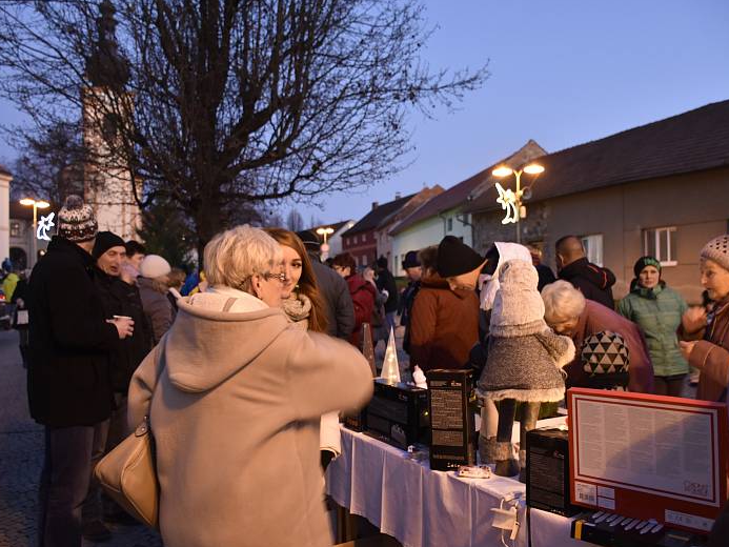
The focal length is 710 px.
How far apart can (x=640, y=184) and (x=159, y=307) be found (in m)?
19.9

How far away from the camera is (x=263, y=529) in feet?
6.54

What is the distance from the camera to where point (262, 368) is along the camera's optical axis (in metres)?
1.86

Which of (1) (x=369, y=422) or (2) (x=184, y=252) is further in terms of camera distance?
(2) (x=184, y=252)

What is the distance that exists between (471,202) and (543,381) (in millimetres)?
33588

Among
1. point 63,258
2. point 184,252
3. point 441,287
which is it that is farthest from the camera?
point 184,252

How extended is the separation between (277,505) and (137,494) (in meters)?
0.48

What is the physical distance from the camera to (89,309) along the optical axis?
12.0 feet

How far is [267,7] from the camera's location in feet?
27.2

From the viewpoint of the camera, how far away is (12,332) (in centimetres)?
2210

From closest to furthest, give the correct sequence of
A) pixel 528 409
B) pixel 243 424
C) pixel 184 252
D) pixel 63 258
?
pixel 243 424 < pixel 528 409 < pixel 63 258 < pixel 184 252

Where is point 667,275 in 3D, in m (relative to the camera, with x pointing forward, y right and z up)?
(21.55, 9.25, -0.05)

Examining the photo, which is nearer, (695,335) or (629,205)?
(695,335)

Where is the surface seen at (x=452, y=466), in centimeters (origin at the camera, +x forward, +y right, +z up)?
(286, 36, -78)

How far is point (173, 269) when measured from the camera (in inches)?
255

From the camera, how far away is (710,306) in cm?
417

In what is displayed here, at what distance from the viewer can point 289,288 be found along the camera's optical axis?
229 cm

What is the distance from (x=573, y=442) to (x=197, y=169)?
22.8 ft

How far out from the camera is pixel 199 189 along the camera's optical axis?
8.73 meters

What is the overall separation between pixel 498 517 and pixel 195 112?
671cm

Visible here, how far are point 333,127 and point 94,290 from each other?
5.68 m

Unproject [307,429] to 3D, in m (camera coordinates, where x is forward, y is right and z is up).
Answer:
(2.05, -0.16, -0.45)

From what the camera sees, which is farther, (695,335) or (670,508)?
(695,335)
